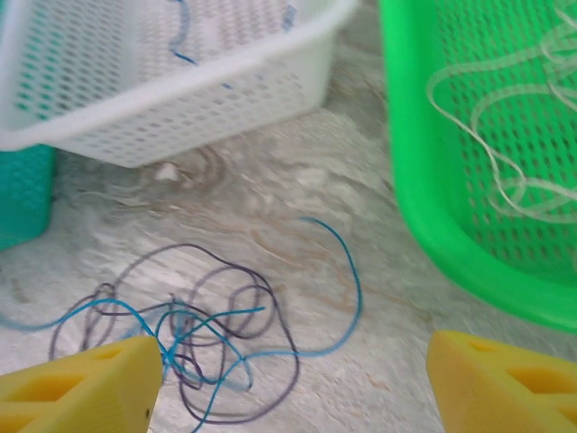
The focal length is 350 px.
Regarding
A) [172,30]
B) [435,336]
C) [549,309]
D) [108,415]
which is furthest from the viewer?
[172,30]

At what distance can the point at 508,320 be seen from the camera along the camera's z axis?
0.200 meters

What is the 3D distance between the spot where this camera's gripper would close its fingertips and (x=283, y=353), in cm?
14.5

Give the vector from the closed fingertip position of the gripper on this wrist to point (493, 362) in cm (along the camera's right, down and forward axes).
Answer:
(4.1, -0.6, -2.2)

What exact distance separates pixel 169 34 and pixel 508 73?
32.6cm

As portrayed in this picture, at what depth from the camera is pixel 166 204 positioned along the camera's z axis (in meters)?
0.301

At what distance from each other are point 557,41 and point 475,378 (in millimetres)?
280

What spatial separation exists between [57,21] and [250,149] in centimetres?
21.2

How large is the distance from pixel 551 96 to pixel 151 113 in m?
0.268

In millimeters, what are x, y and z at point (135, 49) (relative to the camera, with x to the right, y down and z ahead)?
(-169, -184, 383)

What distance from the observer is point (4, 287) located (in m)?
0.316

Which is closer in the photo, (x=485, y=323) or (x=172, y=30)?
(x=485, y=323)

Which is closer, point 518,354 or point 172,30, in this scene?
point 518,354

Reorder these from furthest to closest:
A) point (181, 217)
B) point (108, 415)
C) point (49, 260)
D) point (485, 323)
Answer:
1. point (49, 260)
2. point (181, 217)
3. point (485, 323)
4. point (108, 415)

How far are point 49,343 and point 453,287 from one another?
12.09 inches

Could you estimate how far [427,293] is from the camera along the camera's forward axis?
218 millimetres

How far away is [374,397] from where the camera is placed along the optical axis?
20.5cm

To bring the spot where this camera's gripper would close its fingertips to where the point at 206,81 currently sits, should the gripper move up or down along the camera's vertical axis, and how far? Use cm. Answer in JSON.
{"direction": "up", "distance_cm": 10.9}

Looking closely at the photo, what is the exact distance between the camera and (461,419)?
0.078 m

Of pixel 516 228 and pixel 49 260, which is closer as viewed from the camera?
pixel 516 228

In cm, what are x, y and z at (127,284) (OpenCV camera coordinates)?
(-13.0, 5.4, 28.1)

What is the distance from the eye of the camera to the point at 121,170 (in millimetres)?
331

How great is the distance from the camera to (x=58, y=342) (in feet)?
0.916

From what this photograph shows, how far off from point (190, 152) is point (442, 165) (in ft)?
0.682

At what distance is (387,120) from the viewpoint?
271 mm

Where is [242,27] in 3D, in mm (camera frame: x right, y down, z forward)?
(-47, -188, 348)

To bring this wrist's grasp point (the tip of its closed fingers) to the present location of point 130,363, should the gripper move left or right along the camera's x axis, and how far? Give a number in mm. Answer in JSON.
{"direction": "left", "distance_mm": 37}
